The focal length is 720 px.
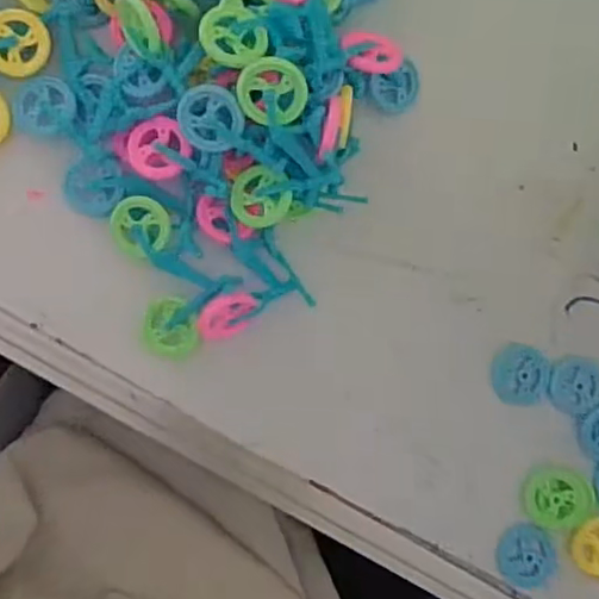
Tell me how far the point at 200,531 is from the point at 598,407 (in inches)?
9.22

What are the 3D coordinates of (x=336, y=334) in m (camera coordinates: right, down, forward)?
(0.022, 0.020, 0.435)

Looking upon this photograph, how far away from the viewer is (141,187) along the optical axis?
13.63 inches

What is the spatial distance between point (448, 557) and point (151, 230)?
8.75 inches

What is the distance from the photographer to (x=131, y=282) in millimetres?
371

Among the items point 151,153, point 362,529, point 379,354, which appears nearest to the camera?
point 151,153

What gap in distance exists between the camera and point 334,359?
1.426 ft

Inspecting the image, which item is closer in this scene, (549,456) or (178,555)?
(549,456)

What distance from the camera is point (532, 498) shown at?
0.377m

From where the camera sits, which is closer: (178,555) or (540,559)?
(540,559)

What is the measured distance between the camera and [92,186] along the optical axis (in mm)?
342

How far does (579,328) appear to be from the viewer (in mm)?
434

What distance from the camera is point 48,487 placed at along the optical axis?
0.442 m

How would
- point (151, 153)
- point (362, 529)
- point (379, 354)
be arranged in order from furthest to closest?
1. point (379, 354)
2. point (362, 529)
3. point (151, 153)

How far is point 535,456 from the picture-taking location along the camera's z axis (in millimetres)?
378

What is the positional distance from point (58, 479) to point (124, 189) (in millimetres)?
200

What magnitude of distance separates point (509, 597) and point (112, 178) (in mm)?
289

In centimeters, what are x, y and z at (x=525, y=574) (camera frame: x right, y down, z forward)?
(11.6, 14.0, 38.1)

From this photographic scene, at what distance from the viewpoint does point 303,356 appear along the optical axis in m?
0.440

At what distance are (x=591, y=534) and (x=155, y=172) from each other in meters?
0.288

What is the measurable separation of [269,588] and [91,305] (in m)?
0.197

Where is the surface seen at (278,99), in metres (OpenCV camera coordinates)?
(-0.009, -0.086, 0.304)

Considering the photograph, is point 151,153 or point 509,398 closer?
point 151,153
